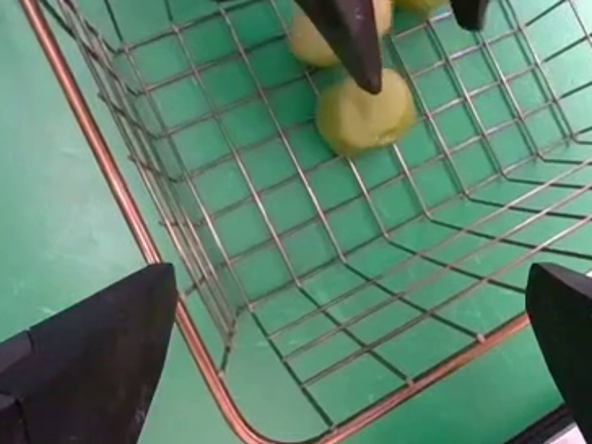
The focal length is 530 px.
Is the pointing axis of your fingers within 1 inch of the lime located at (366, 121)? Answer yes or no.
Yes

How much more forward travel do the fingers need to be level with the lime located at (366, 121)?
Approx. 17 centimeters.

